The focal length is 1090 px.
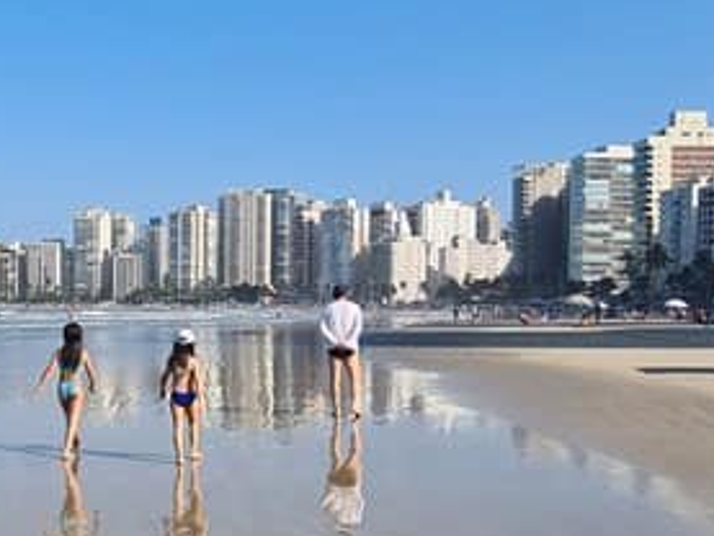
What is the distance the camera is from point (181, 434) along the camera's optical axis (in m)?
10.1

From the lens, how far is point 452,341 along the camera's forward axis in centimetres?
4245

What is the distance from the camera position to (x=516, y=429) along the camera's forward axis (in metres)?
13.0

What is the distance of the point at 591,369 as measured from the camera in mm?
24099

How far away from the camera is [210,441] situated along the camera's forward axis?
37.1 ft

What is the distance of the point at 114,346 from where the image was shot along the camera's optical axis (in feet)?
116

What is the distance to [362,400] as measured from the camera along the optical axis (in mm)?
16167

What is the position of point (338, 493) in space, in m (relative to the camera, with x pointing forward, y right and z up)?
(8.49, -0.20, -1.76)

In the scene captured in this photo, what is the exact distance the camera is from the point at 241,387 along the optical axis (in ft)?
61.6

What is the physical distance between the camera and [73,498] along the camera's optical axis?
8015 mm
